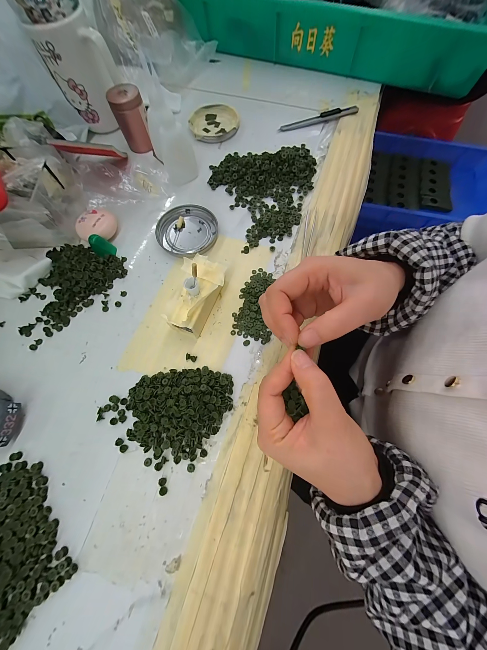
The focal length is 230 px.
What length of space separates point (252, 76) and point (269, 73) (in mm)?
35

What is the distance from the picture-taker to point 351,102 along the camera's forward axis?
1.247ft

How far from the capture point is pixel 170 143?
0.284 meters

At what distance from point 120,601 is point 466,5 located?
896mm

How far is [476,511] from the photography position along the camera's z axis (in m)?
0.138

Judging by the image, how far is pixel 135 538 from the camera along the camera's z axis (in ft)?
0.643

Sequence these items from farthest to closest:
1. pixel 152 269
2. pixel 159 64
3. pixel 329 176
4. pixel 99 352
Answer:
pixel 159 64 > pixel 329 176 > pixel 152 269 > pixel 99 352

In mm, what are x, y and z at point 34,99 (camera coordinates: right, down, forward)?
(-302, -327, 327)

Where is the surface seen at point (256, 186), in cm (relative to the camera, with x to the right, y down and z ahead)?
(1.8, -19.5, 31.7)

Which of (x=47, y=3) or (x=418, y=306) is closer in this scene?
(x=418, y=306)

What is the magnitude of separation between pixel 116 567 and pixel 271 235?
0.366 m

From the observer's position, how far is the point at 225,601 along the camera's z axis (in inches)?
6.89

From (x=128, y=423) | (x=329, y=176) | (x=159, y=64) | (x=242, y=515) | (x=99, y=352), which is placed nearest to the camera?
(x=242, y=515)

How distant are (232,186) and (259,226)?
8.3cm

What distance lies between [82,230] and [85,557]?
33.7 cm

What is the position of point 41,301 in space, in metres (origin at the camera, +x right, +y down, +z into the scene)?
(-0.245, -0.029, 0.274)

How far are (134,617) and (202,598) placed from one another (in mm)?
58

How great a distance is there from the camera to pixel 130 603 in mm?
182

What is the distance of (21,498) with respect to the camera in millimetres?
203

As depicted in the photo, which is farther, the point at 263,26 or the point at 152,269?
the point at 263,26

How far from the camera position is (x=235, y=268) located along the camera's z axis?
281mm

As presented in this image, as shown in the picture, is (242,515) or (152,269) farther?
(152,269)

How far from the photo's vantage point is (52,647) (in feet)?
0.574
